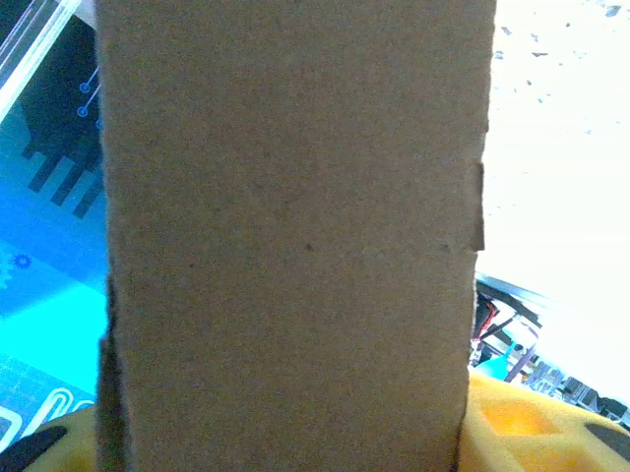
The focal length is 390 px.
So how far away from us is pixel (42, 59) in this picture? 66.6 cm
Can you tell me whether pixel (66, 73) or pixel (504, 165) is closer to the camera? pixel (504, 165)
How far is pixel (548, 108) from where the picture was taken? 11.1 cm
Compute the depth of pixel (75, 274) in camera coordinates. 73.0 cm
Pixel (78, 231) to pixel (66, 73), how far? 28.4 cm
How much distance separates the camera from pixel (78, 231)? 72.0 cm
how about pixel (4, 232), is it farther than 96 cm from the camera no
